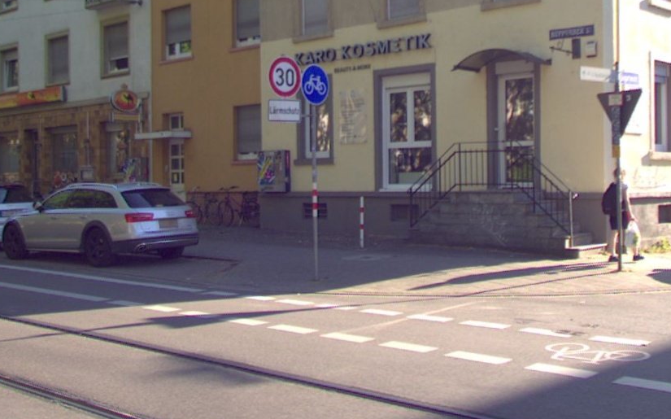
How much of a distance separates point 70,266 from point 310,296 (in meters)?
6.36

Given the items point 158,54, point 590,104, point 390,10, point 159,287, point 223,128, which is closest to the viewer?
point 159,287

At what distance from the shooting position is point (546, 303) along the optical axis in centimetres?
983

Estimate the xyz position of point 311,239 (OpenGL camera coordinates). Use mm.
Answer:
(-529, -616, -17537)

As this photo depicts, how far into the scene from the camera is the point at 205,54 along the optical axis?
23233 millimetres

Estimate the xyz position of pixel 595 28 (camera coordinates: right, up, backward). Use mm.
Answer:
(4793, 3254, -14853)

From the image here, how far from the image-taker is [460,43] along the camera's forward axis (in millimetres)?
16741

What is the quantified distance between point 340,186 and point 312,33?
3.65 meters

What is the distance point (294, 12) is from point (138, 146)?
8218mm

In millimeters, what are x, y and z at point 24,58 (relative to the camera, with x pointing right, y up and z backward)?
(-11647, 5522, -30078)

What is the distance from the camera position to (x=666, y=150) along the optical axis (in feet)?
53.9

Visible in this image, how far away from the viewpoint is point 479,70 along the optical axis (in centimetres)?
1646

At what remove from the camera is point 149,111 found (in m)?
25.2

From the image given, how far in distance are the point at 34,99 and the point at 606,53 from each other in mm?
21422

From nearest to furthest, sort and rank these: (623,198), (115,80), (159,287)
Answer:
(159,287) → (623,198) → (115,80)

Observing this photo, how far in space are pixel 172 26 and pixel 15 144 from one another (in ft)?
34.5

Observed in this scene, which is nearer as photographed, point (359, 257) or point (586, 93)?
point (359, 257)

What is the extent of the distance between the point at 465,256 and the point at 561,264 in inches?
62.6

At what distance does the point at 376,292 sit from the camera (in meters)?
11.0

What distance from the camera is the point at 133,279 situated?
1277 centimetres

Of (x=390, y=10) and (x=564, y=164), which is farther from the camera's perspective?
(x=390, y=10)

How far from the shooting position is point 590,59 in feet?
49.1

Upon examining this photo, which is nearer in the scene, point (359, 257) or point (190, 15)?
point (359, 257)
